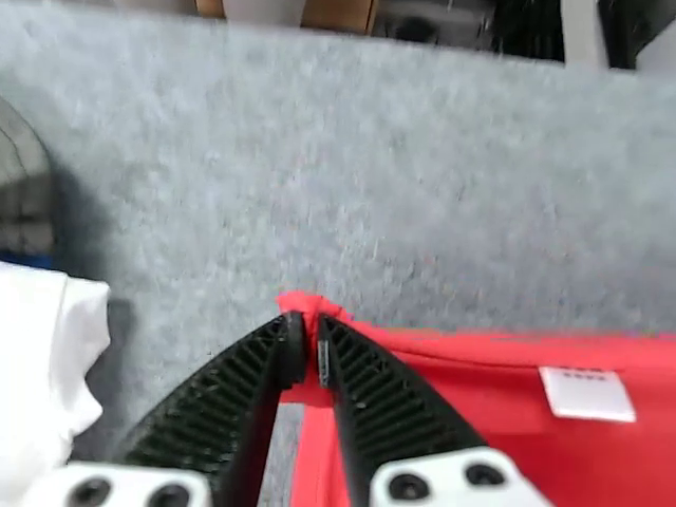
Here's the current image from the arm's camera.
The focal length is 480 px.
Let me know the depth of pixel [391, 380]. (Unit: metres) Approx. 0.100 m.
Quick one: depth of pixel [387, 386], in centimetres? Approx. 9.8 cm.
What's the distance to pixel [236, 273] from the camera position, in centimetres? Approx. 25.5 cm.
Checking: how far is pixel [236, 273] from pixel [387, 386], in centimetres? Approx. 17.0 cm.
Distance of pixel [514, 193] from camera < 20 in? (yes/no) Yes.
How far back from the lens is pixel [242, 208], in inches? Approx. 10.5 in.
